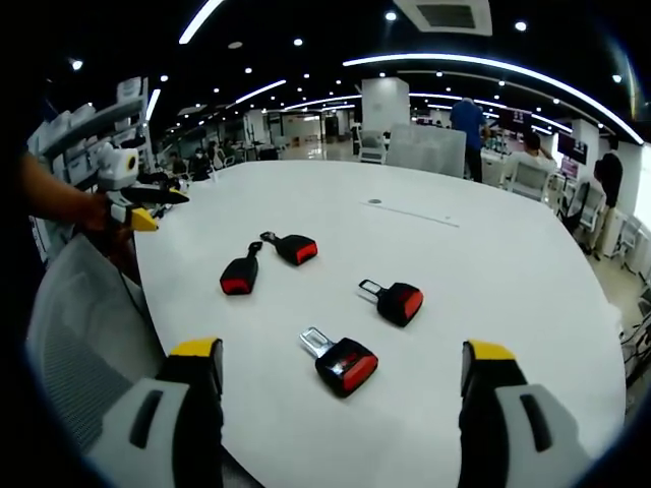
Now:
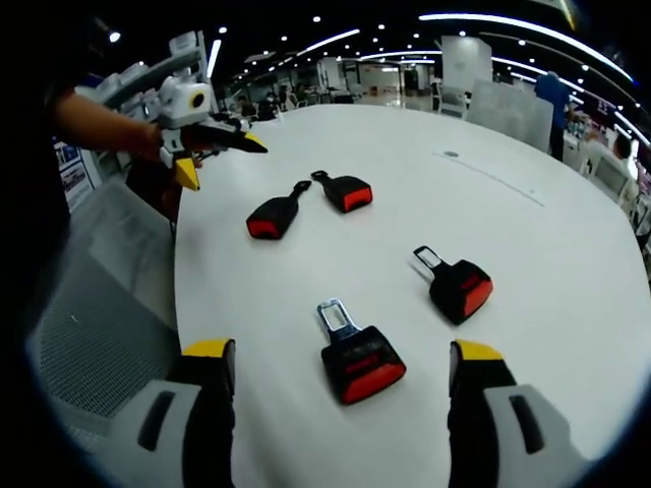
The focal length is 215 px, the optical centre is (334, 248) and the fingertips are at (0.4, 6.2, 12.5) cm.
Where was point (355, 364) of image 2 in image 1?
[343, 362]
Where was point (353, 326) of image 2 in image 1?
[331, 341]
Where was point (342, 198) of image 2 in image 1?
[294, 254]
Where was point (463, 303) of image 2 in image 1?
[403, 311]
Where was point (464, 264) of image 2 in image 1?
[397, 285]
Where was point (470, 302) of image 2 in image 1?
[408, 309]
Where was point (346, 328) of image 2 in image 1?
[326, 344]
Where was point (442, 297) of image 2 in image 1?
[387, 311]
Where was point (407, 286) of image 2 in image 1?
[358, 308]
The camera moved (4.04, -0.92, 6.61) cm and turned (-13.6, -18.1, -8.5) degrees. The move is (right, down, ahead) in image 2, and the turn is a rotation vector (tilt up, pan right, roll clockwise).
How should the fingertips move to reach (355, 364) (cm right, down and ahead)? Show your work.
Same point in image 1: (343, 362)
Lens distortion: noticeable, but triangulation still works here
Without the rotation = (343, 362) rotated by (13.6, 18.1, 8.5) degrees = (397, 312)
Disparity in y = 312 - 364 = -52 px
Pixels from centre = 312 - 248 = 64 px
Depth = (focal length × move down - pixels from centre × move ahead) / disparity = (215 × (-0.92) - 64 × 6.61) / (-52) = (-197.8 - 423.04) / (-52) = -620.84 / (-52) = 11.9 cm
Right of the camera ≈ 1.3 cm
Down from the camera ≈ 7.3 cm
Offset = (right, down, depth) - fingertips = (1.3, 7.3, 11.9) - (0.4, 6.2, 12.5) = (0.9, 1.1, -0.6) cm
Between the fingers? maybe
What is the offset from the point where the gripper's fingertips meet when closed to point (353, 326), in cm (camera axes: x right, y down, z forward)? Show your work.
Same point in image 1: (331, 341)
Lens distortion: too large to triangulate
Estimated depth ≈ 16.2 cm
Right of the camera ≈ 1.5 cm
Down from the camera ≈ 6.3 cm
Offset = (right, down, depth) - fingertips = (1.5, 6.3, 16.2) - (0.4, 6.2, 12.5) = (1.1, 0.1, 3.7) cm
Between the fingers? no
